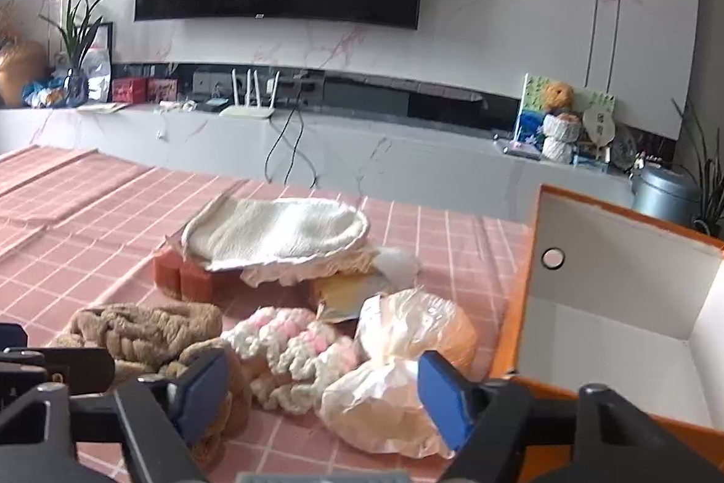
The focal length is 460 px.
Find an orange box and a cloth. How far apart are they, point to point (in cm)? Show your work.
Orange box: pixel (649, 308), depth ≈ 36.9 cm
Cloth: pixel (286, 241), depth ≈ 34.7 cm
Gap across the image ≈ 35.0 cm
Depth gap = 36.9 - 34.7 = 2.2 cm
Distance = √(gap across the image² + depth gap²) = √(35.0² + 2.2²) = 35.1 cm
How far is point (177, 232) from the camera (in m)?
0.49
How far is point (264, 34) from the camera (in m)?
1.72
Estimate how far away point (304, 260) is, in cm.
33.1
